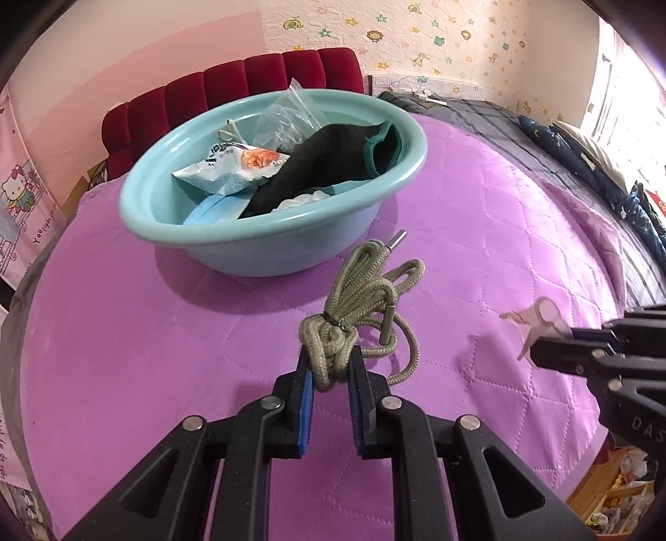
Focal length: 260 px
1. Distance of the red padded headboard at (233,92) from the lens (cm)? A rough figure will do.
Somewhere near 79 cm.
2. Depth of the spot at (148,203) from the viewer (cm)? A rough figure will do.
The camera is 17 cm from the spot at (148,203).
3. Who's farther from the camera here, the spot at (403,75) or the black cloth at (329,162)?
Farther: the spot at (403,75)
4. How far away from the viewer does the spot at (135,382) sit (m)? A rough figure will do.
That's 0.16 m.
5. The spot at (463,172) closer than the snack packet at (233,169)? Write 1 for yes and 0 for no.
0
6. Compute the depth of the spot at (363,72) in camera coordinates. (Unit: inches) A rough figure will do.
The camera is 39 in from the spot at (363,72).
